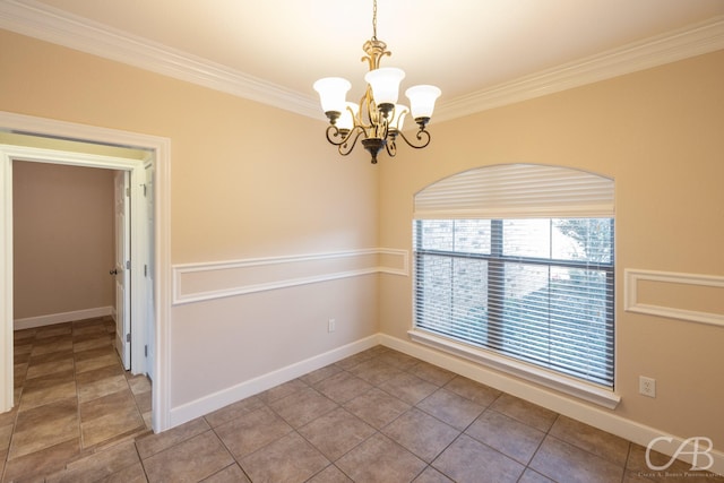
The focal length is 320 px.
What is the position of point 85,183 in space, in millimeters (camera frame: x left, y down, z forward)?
(4079, -851, 4734)

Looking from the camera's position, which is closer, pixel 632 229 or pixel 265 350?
pixel 632 229

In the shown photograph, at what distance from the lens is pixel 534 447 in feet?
6.88

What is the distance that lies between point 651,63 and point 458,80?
1.20 meters

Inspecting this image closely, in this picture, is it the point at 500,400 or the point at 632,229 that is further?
the point at 500,400

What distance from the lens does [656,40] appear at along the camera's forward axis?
1.97 m

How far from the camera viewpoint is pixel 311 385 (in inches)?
114

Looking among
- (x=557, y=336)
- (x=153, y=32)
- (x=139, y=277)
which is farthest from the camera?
(x=139, y=277)

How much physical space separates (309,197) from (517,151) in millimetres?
1857

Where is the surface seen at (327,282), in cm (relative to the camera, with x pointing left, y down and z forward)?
(35, 42, 327)

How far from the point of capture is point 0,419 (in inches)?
94.0

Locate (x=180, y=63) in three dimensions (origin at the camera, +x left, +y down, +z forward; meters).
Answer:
(1.26, -1.23, 2.22)

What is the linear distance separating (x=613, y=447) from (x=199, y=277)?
3.07 metres

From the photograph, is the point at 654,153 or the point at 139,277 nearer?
the point at 654,153

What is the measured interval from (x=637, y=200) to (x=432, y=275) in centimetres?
176

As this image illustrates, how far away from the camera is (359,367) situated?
10.6 ft

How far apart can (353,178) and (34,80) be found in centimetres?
241

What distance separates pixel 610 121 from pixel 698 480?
2229 millimetres

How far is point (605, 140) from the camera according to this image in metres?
2.23

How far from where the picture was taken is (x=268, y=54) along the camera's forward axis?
2.20m

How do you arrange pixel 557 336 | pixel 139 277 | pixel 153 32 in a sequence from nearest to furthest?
pixel 153 32, pixel 557 336, pixel 139 277

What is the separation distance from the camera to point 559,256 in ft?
8.21

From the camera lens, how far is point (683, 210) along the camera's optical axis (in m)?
1.97
